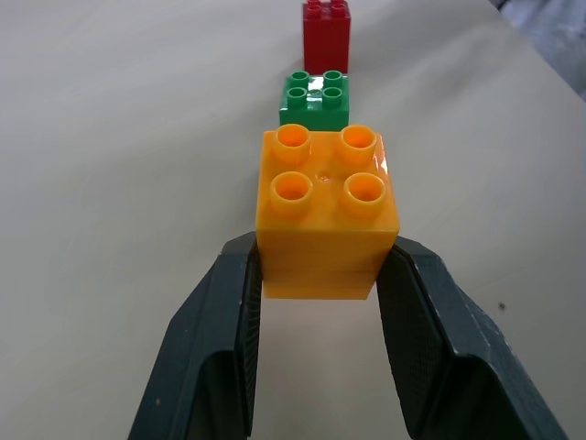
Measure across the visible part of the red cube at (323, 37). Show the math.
True span ≈ 2.7 cm
Edges: (303, 37), (349, 37)
Apparent span = 349 − 303 = 46 px
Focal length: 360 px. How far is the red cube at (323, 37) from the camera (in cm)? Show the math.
Depth = focal length × true span ÷ apparent span = 360 × 2.7 ÷ 46 = 21.1 cm
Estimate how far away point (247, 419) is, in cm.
6.9
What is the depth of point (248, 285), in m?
0.073
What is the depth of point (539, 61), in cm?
24.9
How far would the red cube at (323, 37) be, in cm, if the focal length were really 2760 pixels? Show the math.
Depth = focal length × true span ÷ apparent span = 2760 × 2.7 ÷ 46 = 162.0 cm
